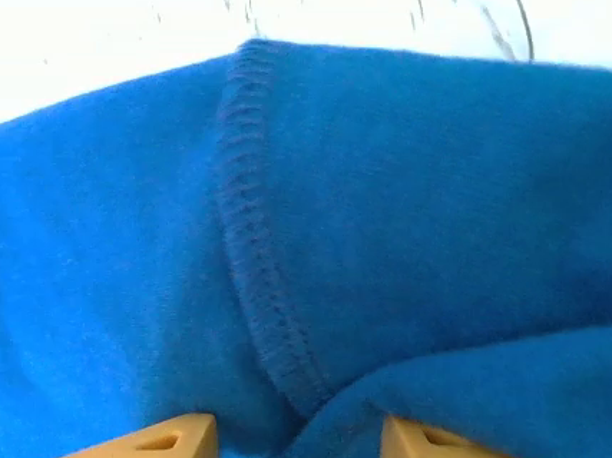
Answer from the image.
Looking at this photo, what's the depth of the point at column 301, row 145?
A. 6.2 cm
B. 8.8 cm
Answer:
B. 8.8 cm
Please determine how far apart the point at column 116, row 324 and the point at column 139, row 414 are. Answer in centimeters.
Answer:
1.7 cm
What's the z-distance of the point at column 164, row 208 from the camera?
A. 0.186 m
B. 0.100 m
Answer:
B. 0.100 m
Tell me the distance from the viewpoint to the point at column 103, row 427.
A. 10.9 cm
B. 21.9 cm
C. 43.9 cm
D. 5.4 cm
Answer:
A. 10.9 cm
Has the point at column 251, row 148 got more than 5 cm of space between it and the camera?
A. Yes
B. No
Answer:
A. Yes
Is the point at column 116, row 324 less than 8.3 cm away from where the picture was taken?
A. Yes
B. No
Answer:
B. No
